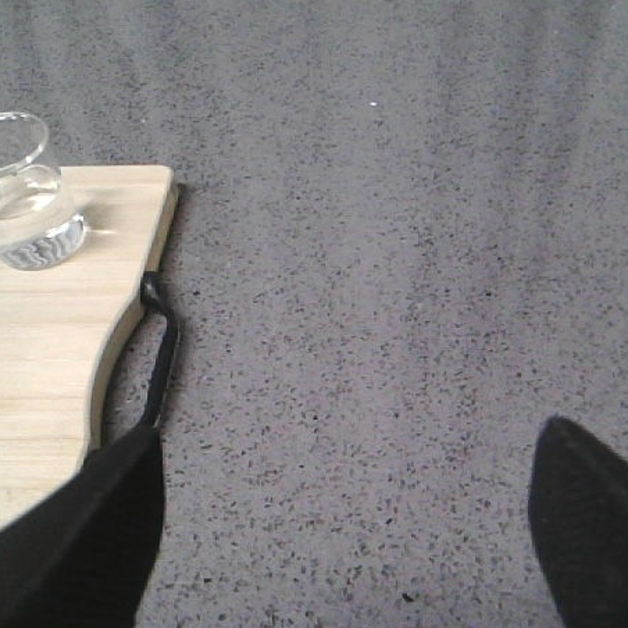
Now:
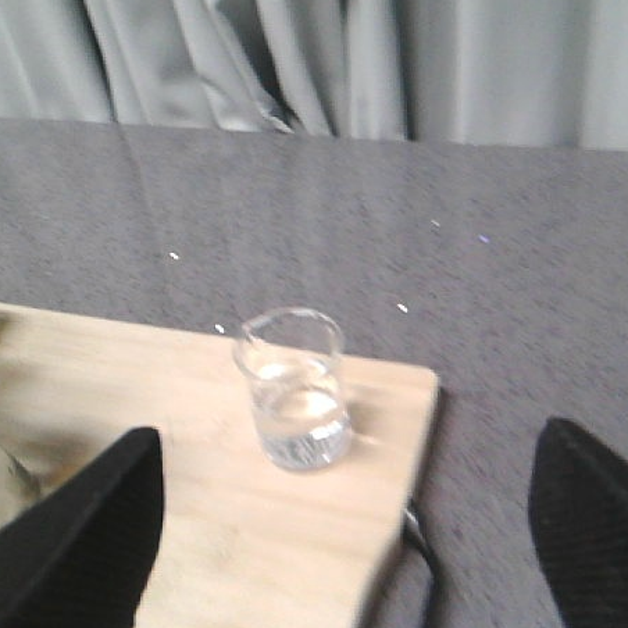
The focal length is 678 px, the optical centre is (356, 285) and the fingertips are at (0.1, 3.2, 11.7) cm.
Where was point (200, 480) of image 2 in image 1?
out of view
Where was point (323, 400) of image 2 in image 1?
[48, 199]
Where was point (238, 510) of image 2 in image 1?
out of view
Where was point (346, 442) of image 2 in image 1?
[82, 237]
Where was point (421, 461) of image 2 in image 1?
[157, 242]
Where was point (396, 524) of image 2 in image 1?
[133, 291]
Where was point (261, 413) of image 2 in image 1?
out of view
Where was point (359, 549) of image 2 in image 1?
[98, 315]
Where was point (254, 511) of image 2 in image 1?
out of view
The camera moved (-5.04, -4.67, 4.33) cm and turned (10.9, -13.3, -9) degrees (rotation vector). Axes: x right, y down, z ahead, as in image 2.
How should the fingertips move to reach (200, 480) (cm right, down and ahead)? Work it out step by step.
Match in image 1: out of view, so can't triangulate
Depth by eye ≈ 31.8 cm
Right of the camera = (x - centre x) · depth / focal length = (200 - 356) · 31.8 / 678 = -7.3 cm
Down from the camera = (y - centre y) · depth / focal length = (480 - 285) · 31.8 / 678 = 9.1 cm
From the fingertips = (right, down, depth) - fingertips = (-7.3, 9.1, 31.8) - (0.1, 3.2, 11.7) = (-7.4, 5.9, 20.1) cm
Between the fingers? no
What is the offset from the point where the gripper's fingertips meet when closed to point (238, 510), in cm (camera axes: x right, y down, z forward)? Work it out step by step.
Match in image 1: out of view, so can't triangulate
Depth by eye ≈ 30.3 cm
Right of the camera = (x - centre x) · depth / focal length = (238 - 356) · 30.3 / 678 = -5.3 cm
Down from the camera = (y - centre y) · depth / focal length = (510 - 285) · 30.3 / 678 = 10.1 cm
From the fingertips = (right, down, depth) - fingertips = (-5.3, 10.1, 30.3) - (0.1, 3.2, 11.7) = (-5.4, 6.9, 18.6) cm
Between the fingers? no
